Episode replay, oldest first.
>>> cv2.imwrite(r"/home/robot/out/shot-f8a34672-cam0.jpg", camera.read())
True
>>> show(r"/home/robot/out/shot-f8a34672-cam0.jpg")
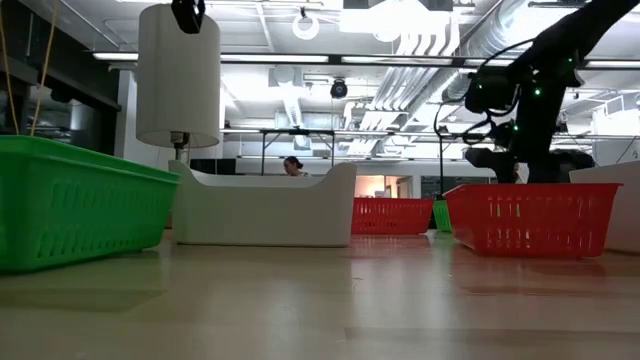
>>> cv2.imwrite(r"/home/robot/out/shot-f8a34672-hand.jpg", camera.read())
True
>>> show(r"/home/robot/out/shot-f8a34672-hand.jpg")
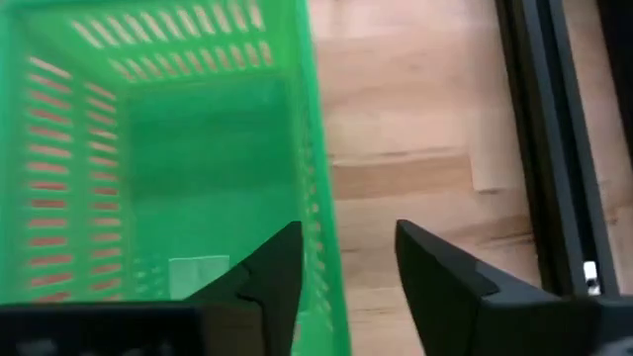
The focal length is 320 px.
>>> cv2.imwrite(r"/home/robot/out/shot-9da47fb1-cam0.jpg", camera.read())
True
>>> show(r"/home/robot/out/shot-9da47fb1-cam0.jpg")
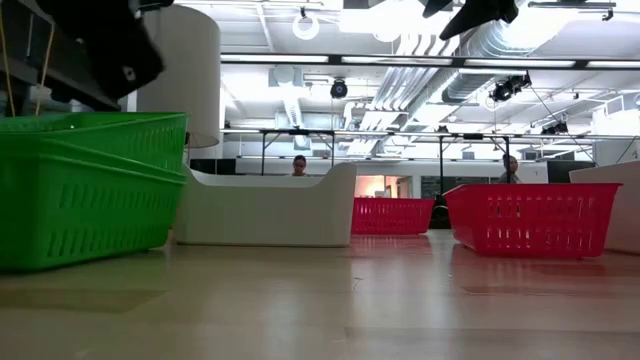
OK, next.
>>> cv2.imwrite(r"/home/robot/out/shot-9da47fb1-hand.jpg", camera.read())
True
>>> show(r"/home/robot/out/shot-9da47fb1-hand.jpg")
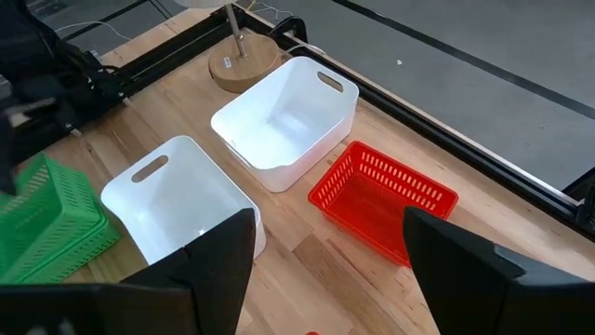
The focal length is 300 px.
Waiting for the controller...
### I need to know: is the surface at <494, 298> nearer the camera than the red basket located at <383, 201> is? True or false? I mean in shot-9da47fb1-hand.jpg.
True

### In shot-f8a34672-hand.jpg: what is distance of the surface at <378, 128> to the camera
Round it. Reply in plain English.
Its depth is about 17 cm.

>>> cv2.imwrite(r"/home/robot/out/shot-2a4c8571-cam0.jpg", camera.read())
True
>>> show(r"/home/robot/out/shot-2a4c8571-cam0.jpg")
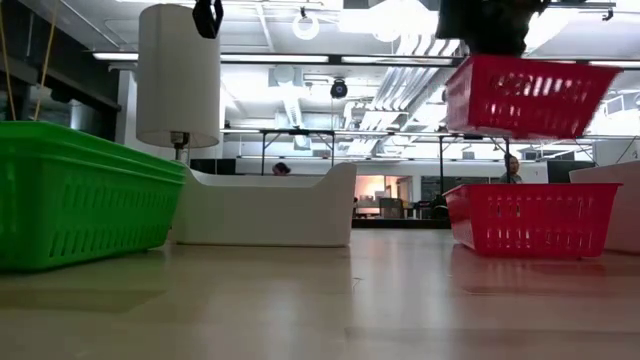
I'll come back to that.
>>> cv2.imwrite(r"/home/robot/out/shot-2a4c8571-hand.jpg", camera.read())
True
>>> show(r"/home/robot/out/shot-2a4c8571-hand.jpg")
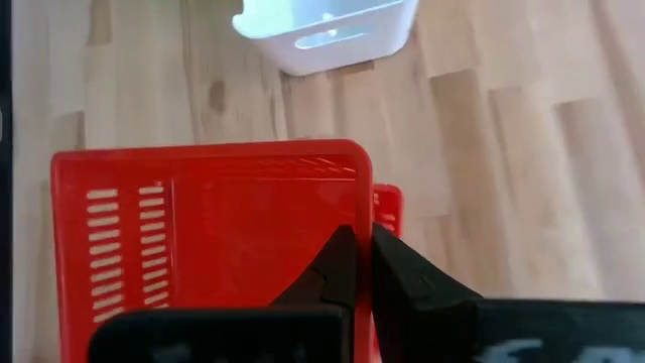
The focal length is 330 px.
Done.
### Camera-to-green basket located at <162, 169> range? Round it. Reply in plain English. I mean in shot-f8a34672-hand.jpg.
Depth: 16 cm.

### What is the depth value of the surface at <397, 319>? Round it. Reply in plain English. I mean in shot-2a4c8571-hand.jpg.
I'd estimate 7 cm.

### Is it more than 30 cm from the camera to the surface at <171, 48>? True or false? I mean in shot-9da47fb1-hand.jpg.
True

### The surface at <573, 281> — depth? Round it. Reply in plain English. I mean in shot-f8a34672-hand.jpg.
About 15 cm.

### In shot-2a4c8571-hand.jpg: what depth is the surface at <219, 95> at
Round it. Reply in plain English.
I'd say 32 cm.

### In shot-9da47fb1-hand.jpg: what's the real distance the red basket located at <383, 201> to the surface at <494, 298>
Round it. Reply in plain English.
Around 37 cm.

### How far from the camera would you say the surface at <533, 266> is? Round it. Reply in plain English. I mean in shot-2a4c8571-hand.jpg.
25 cm or so.

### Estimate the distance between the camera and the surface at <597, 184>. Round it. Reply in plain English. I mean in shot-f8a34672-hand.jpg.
Estimated at 16 cm.

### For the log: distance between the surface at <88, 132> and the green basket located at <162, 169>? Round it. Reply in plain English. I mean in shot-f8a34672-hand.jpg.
Roughly 4 cm.

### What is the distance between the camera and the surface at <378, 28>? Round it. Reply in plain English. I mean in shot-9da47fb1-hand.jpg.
The camera is 208 cm from the surface at <378, 28>.

